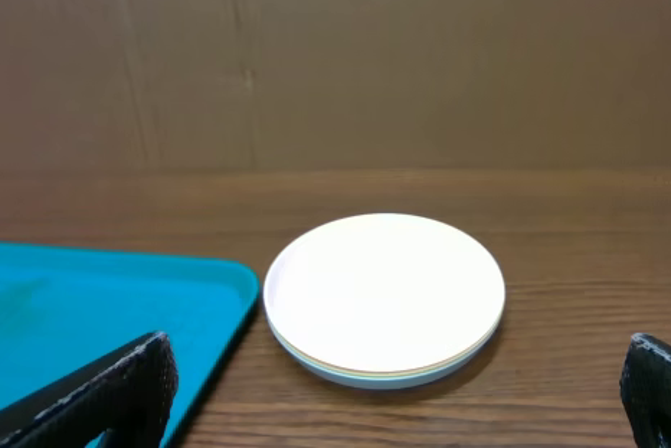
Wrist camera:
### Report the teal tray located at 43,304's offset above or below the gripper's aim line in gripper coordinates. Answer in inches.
In the gripper's frame, the vertical correction needed to align with the teal tray located at 43,304 is 7.0in down.

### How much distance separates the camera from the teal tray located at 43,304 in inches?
By my estimate, the teal tray located at 43,304 is 15.1in from the camera.

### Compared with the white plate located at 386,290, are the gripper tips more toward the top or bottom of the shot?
The gripper tips are closer to the bottom edge than the white plate located at 386,290.

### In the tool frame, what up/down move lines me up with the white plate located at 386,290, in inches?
The gripper's vertical error to the white plate located at 386,290, expressed in its own frame, is 6.5in down.

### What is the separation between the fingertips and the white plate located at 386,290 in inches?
The white plate located at 386,290 is located 11.6in from the end effector's fingertips.

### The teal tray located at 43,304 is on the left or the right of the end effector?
Measured against the claw, the teal tray located at 43,304 lies left.

